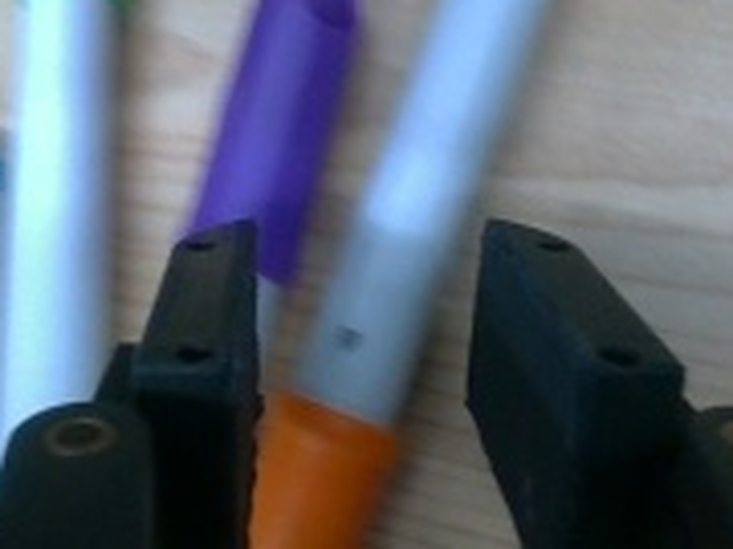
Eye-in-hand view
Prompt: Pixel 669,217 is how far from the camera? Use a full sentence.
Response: In camera coordinates, pixel 669,217 has a depth of 12.7 cm.

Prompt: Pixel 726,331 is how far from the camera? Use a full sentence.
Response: In camera coordinates, pixel 726,331 has a depth of 12.4 cm.

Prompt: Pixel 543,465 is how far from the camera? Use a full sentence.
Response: In camera coordinates, pixel 543,465 has a depth of 8.0 cm.

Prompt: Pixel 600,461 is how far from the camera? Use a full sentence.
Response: In camera coordinates, pixel 600,461 has a depth of 7.5 cm.

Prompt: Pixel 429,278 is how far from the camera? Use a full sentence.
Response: In camera coordinates, pixel 429,278 has a depth of 12.0 cm.

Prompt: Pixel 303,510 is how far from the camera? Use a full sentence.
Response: In camera coordinates, pixel 303,510 has a depth of 11.2 cm.

